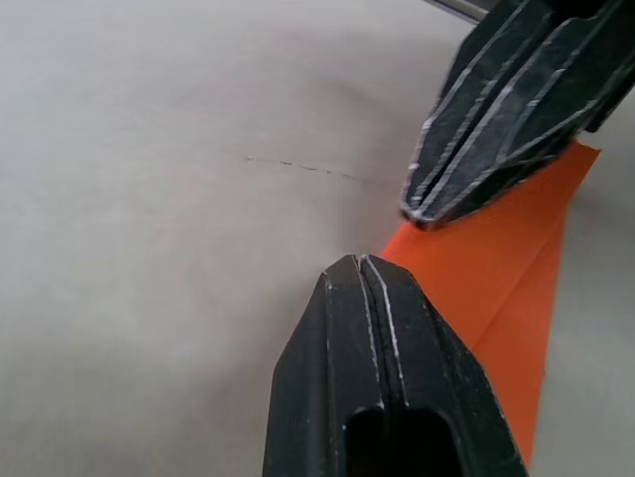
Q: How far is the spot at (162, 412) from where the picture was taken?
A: Relative to the camera, the spot at (162, 412) sits at a depth of 3.3in.
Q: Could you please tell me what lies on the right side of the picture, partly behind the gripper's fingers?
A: It is a flat, folded orange item that looks like paper or cloth.
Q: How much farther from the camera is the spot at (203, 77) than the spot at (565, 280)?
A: The depth gap between the spot at (565, 280) and the farther spot at (203, 77) is 1.2in.
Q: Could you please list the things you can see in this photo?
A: I can see two dark gripper fingers, a folded orange item, a pale grey surface with a thin dark mark on it, and part of a metallic-looking edge at the top.
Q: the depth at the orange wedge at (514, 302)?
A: From where the picture was taken, the orange wedge at (514, 302) is about 4.1in away.
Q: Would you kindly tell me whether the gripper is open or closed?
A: The gripper is open, as there is a gap between its two fingers.
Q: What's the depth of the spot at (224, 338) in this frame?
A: The spot at (224, 338) sits 3.7in from the camera.
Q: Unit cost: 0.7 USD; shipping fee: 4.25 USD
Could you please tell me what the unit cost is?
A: The unit cost is 0.7 USD.
